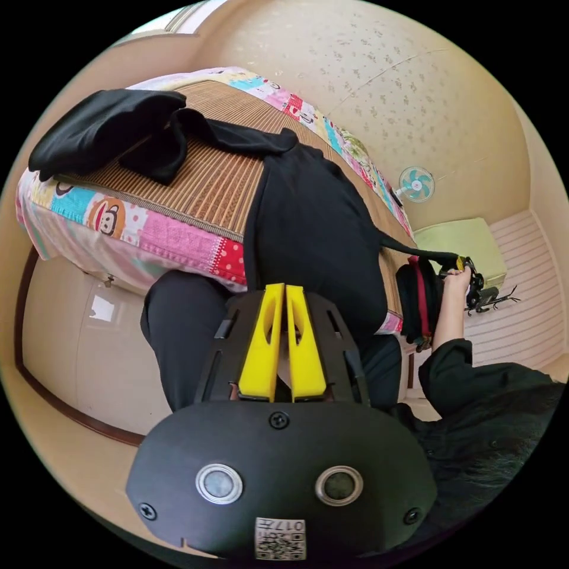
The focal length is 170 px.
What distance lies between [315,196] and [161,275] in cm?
44.8

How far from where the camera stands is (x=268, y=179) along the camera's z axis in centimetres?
34.7

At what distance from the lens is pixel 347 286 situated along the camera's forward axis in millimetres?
419

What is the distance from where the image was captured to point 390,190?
1.487 m

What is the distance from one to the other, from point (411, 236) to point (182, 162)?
6.313 ft

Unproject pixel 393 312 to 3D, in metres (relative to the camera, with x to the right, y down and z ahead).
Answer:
(0.454, 0.096, 0.609)

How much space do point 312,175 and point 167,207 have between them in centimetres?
44.3

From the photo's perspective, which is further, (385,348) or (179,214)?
(385,348)

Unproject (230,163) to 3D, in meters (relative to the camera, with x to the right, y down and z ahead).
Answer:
(-0.134, -0.307, 0.324)

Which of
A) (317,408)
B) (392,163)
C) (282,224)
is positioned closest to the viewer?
(317,408)

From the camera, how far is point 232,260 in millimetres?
285

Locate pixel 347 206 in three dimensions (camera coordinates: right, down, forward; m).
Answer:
(0.222, -0.299, 0.535)

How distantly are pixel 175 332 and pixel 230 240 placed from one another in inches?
7.07

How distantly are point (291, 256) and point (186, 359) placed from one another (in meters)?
0.263

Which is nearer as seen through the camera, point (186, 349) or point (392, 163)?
point (186, 349)

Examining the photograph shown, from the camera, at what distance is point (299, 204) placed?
382 millimetres

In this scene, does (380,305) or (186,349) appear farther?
(380,305)

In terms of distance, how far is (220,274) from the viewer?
0.945 ft

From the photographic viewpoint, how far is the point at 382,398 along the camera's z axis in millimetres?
480

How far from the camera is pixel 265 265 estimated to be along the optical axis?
298 mm

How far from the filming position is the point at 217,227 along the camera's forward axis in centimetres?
26.8

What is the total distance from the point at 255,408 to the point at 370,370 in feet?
2.173

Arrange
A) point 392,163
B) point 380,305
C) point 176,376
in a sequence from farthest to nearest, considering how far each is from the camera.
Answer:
1. point 392,163
2. point 380,305
3. point 176,376
